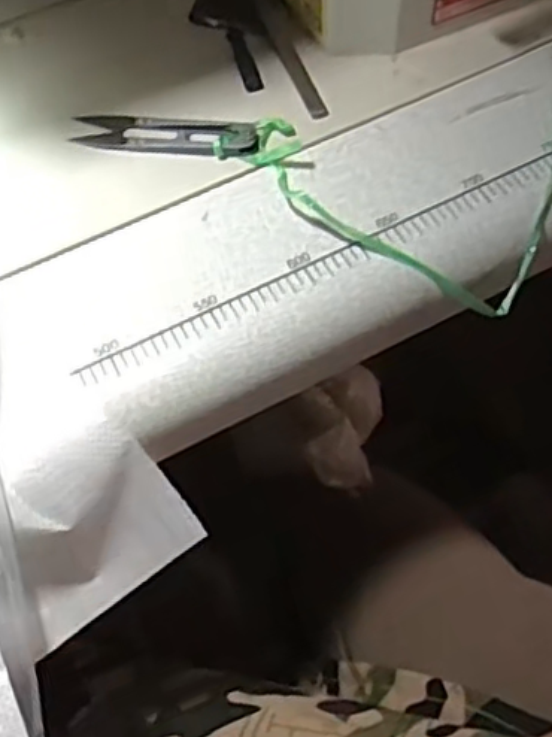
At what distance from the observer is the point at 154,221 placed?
1.388 ft

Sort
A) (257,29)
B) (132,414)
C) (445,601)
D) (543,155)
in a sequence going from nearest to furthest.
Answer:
(132,414), (543,155), (257,29), (445,601)

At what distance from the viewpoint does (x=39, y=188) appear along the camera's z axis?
0.438 m

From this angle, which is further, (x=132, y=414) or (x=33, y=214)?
(x=33, y=214)

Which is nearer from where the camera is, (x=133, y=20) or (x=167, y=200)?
(x=167, y=200)

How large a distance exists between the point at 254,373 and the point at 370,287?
68mm

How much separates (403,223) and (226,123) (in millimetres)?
107

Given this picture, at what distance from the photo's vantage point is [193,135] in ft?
1.445

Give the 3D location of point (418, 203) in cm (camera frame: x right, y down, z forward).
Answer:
(7.0, -8.1, 42.1)

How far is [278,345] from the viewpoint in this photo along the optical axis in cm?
39.4

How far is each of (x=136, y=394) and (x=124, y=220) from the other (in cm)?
9.7

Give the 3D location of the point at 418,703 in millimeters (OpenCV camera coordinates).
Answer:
(79, 185, 484)

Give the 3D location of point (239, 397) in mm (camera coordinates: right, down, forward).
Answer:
(-17, 13, 396)

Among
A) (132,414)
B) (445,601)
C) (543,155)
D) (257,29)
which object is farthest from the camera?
(445,601)

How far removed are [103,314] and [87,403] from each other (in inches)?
1.73

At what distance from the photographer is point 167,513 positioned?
0.388 meters

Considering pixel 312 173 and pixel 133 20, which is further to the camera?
pixel 133 20

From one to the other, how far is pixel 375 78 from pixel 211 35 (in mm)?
97

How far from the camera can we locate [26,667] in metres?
0.326

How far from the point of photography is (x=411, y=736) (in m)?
0.419

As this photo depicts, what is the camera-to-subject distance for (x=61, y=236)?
1.382 feet

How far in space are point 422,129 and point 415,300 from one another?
0.098 meters

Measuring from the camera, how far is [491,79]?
17.83 inches
